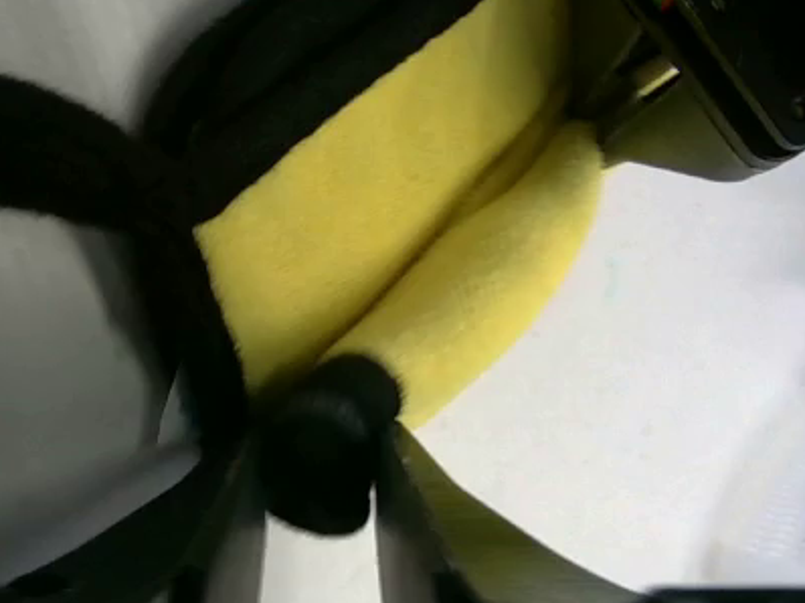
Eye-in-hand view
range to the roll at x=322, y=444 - 13.7 cm
